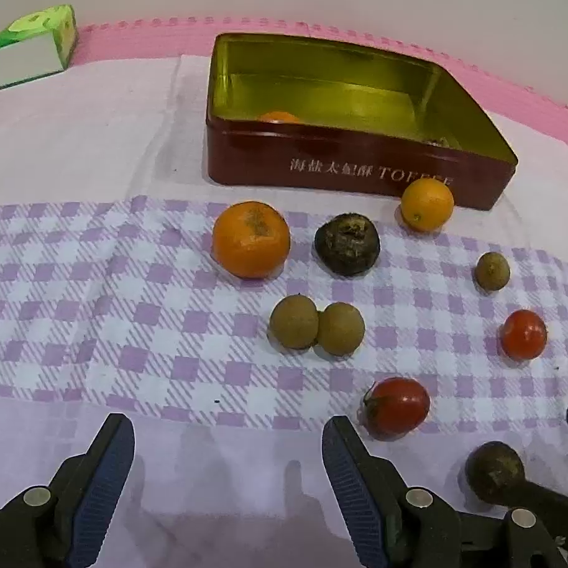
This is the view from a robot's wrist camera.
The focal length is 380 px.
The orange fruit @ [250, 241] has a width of 0.040 meters.
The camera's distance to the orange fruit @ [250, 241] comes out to 0.187 meters.
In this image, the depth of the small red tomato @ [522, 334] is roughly 0.174 meters.
